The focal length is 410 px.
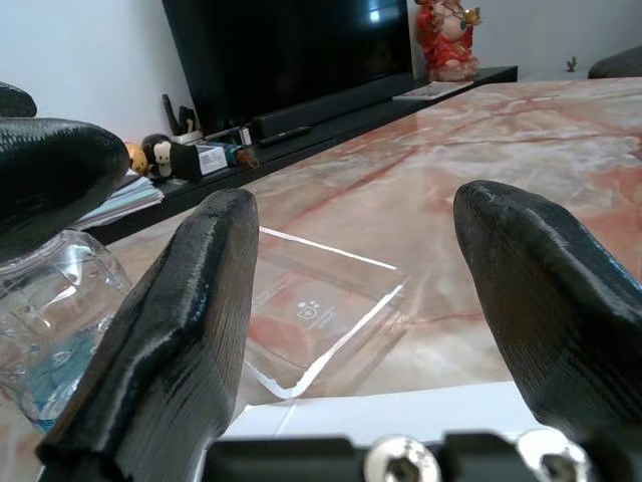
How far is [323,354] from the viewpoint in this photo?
21.3cm

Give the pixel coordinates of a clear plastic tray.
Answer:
(321, 311)

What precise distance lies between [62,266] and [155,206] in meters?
0.937

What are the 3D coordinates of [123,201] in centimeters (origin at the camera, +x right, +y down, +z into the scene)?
(-45.2, -7.8, 94.9)

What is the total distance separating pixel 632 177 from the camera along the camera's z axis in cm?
32.5

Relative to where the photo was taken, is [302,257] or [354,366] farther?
[302,257]

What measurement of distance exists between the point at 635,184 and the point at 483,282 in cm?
31.4

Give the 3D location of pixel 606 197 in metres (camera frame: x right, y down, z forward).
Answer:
(0.219, -0.028, 0.304)

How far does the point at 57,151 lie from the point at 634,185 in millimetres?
378

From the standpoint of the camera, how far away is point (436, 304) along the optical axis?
0.760 ft

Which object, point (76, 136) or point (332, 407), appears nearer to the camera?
point (76, 136)

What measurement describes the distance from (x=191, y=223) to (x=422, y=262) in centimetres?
22.0

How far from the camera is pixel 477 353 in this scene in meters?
0.194

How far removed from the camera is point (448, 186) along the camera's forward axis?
378mm

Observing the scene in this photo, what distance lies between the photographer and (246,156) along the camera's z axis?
111.7 centimetres

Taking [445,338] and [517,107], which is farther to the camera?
[517,107]

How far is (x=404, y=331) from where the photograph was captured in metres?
0.218

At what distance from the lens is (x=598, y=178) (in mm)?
335
